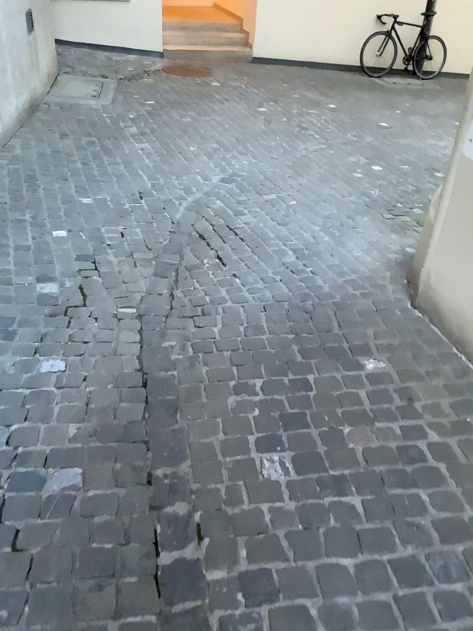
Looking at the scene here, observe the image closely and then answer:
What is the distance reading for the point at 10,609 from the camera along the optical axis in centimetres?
147

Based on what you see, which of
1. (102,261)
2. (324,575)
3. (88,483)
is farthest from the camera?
(102,261)

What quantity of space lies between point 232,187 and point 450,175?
87.6 inches

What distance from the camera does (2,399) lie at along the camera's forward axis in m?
2.18

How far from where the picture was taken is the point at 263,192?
14.6 ft

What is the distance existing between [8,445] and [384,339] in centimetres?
155

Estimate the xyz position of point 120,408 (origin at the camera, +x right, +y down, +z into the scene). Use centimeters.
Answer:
(-41, 33, 218)

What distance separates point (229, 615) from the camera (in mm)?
1482

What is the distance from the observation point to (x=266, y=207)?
4.17 metres

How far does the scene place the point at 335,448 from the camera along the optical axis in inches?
79.4

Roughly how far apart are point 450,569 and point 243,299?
164cm

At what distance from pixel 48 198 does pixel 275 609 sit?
3.18 metres

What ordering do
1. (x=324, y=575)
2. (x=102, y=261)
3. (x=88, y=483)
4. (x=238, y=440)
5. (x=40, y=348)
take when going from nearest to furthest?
(x=324, y=575) < (x=88, y=483) < (x=238, y=440) < (x=40, y=348) < (x=102, y=261)

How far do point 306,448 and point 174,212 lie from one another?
2.34 m

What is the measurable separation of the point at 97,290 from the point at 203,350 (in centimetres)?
74

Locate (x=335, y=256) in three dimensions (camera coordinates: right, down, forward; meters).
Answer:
(0.56, -0.34, 3.47)

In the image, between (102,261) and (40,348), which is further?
(102,261)

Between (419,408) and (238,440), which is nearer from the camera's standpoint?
(238,440)

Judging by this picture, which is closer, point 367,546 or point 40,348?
point 367,546

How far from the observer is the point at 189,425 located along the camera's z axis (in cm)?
211

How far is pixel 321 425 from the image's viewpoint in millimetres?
2119

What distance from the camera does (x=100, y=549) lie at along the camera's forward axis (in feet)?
5.35

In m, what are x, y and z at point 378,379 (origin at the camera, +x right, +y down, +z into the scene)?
(0.55, 0.25, 2.37)
